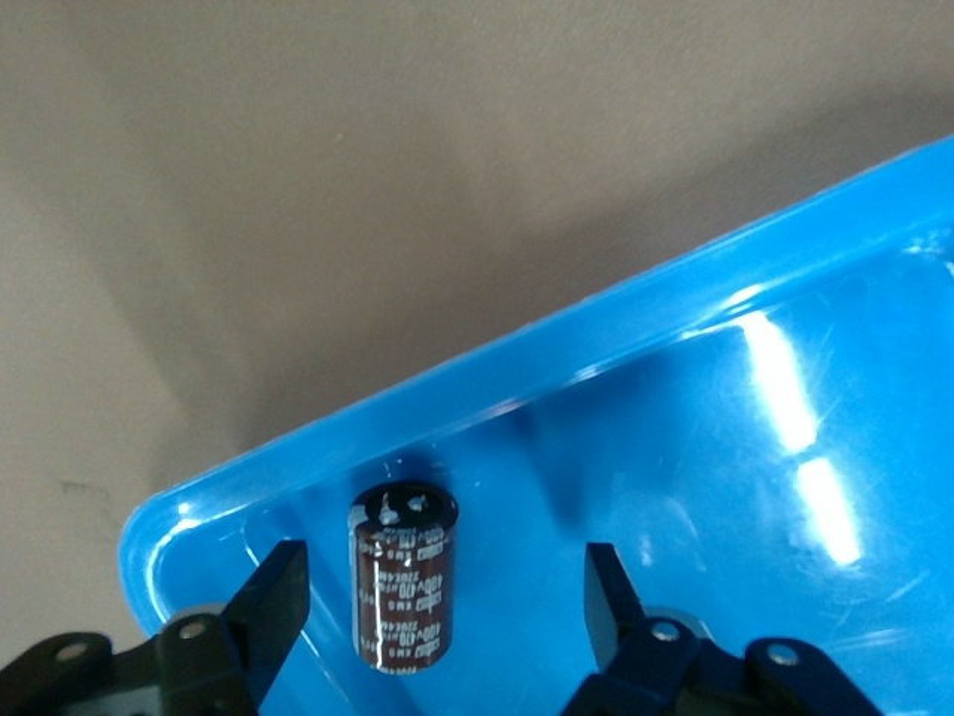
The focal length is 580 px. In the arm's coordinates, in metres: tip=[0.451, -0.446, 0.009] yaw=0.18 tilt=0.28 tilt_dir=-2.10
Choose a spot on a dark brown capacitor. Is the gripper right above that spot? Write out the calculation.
Dark brown capacitor: pixel (403, 585)
Going straight down, the gripper lands at: (445, 582)
Gap right in the picture ~ -0.008 m
Gap up in the picture ~ 0.008 m
Picture right, in the arm's axes = (cos(yaw), sin(yaw)) = (cos(0.18), sin(0.18)) = (0.984, 0.179)
Picture up, in the arm's axes = (-sin(yaw), cos(yaw)) = (-0.179, 0.984)
Move = gap right * picture right + gap up * picture up = -0.008 * (0.984, 0.179) + 0.008 * (-0.179, 0.984) = (-0.009, 0.006) m
New position = tip + move = (0.451, -0.446) + (-0.009, 0.006) = (0.442, -0.440) m
Distance to move = sqrt((-0.009)**2 + 0.006**2) = 0.011 m
Lined up (within 0.02 m)? 0.011 < 0.02, so yes
